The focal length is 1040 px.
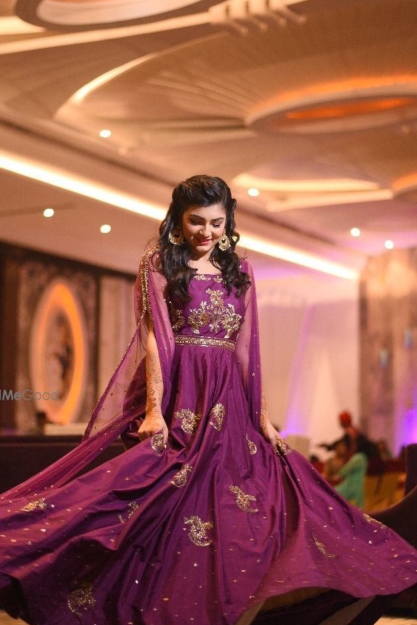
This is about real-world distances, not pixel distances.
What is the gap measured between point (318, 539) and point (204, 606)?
40cm

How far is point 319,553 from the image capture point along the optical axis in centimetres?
281

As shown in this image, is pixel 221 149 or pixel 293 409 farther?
pixel 293 409

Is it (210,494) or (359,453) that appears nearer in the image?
(210,494)

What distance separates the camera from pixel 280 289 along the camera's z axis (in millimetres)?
17649

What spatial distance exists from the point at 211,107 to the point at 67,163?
6.19ft

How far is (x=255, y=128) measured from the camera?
31.9ft

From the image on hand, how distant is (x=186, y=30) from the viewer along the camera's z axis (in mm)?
7645

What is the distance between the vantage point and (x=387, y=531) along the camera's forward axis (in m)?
3.10

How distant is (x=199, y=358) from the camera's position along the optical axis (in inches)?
130

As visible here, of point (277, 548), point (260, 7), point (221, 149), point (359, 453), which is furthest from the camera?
point (221, 149)

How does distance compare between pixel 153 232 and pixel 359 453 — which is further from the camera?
pixel 153 232

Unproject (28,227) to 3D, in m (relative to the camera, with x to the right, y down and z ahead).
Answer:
(-2.26, -1.07, 12.96)

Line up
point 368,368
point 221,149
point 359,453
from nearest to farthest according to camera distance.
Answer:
point 359,453
point 221,149
point 368,368

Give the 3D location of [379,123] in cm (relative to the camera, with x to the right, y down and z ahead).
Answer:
(158, -175, 962)

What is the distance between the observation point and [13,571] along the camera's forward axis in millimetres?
2675

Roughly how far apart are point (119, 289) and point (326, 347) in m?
4.10

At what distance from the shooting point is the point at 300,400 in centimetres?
1770

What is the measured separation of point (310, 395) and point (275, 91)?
9.13m

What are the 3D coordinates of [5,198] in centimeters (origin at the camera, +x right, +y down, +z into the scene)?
(-223, -125, 1137)

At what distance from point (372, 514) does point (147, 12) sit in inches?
148

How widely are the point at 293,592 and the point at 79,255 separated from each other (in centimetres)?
1182

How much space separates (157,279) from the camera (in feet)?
10.9
